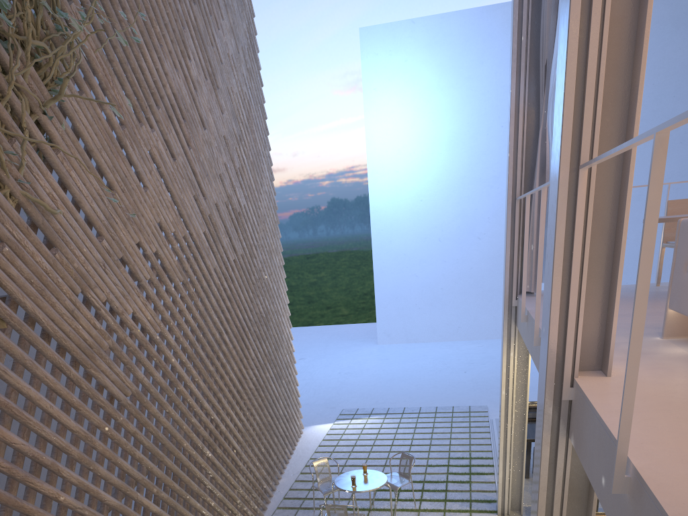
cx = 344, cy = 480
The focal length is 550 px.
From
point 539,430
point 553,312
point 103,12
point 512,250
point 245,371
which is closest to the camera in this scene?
point 553,312

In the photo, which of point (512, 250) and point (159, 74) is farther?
point (512, 250)

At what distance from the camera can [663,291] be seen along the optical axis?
2.72m

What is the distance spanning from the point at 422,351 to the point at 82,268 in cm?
740

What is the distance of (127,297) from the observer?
6.97ft

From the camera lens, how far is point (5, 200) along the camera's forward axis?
4.85 feet

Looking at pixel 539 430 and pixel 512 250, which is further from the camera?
pixel 512 250

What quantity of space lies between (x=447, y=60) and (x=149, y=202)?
24.7ft

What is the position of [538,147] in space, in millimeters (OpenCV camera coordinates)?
(953, -1630, 2708)

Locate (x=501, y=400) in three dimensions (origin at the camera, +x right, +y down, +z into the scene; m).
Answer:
(0.95, -0.48, 3.34)

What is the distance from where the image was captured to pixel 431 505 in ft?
12.7

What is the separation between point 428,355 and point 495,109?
3.54 m

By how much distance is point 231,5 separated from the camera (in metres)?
3.67

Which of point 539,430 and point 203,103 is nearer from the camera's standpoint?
point 539,430

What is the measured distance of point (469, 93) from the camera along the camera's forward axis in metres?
7.85

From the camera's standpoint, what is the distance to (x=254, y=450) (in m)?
3.83

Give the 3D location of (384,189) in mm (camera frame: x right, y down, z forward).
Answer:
(630, -4504, 8571)

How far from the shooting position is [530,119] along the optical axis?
2.80 m

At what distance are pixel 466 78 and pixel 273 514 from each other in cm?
737

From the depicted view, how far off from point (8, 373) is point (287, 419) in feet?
11.5

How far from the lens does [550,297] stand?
1.37 m

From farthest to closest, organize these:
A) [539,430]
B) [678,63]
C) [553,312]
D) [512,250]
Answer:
[678,63], [512,250], [539,430], [553,312]

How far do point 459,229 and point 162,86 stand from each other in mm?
6887
